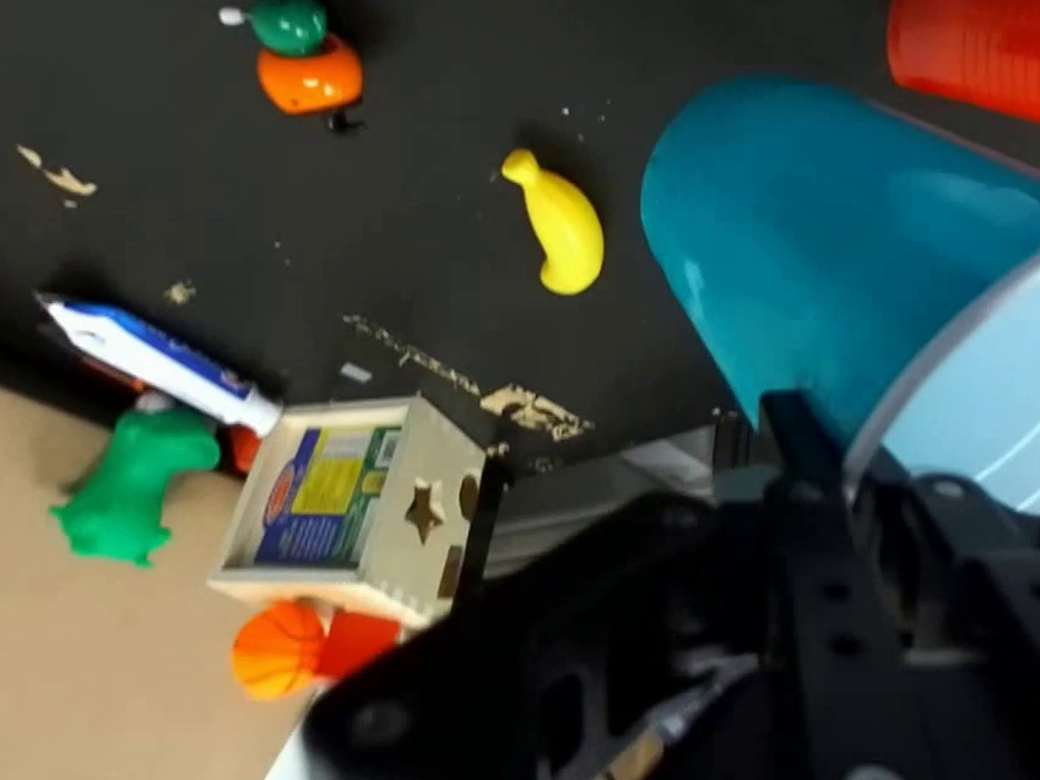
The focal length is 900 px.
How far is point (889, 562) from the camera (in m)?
0.125
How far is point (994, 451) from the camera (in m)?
0.207
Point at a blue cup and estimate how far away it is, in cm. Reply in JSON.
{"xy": [965, 286], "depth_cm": 13.7}
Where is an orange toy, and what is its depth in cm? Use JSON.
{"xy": [279, 642], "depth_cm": 67.1}
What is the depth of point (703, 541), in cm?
11.7
